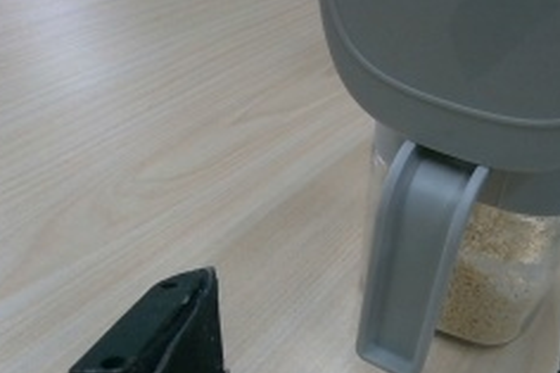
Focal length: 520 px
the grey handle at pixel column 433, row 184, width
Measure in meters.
0.022 meters

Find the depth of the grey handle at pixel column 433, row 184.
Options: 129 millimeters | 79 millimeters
129 millimeters

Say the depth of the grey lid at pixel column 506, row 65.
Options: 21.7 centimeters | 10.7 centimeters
10.7 centimeters

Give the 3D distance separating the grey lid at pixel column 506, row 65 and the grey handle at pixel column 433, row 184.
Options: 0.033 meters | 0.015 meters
0.033 meters

